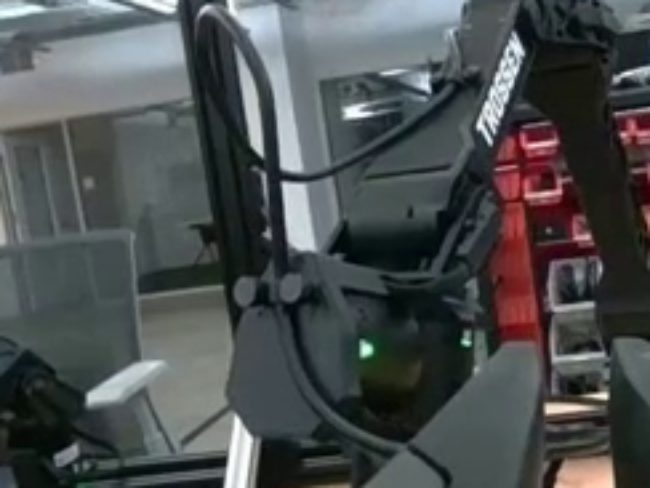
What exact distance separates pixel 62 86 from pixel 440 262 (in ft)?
15.562

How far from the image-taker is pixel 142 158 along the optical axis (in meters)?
4.790

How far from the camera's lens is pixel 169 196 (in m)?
4.764

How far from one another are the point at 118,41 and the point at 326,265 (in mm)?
4658

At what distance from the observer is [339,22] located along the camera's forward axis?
4.697 meters

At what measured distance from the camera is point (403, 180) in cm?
42.9

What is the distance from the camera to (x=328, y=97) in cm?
473.1

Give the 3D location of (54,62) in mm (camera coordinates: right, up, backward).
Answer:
(-1389, 958, -4851)

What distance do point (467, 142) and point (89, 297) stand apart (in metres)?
1.827

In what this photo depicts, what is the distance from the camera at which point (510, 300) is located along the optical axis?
8.116 feet

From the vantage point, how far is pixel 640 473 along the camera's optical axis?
0.083m

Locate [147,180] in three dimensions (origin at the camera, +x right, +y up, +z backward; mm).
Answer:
(-903, 340, -4791)

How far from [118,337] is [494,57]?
1.776m

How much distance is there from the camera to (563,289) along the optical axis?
228.9 centimetres

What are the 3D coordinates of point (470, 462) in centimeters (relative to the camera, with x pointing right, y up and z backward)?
(1.2, -1.8, -7.2)

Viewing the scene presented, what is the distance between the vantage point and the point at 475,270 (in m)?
0.408

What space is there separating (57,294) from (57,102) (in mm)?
2966
